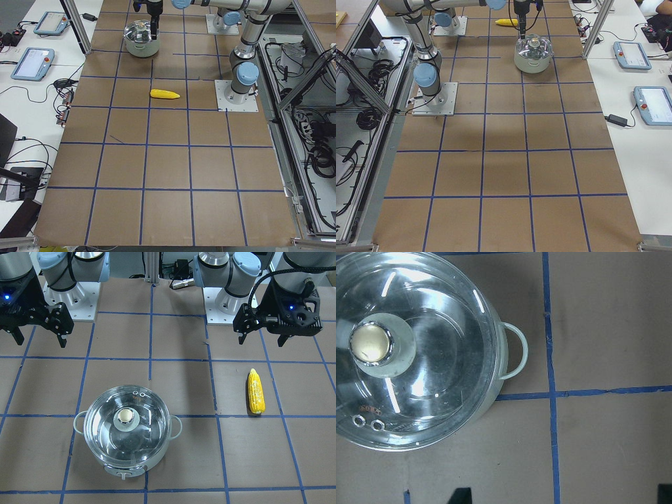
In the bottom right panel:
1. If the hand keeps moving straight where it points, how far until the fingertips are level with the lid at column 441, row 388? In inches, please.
About 10.9 inches.
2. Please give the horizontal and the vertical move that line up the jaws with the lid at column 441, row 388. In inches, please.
6.0 inches to the left, then 0.7 inches up.
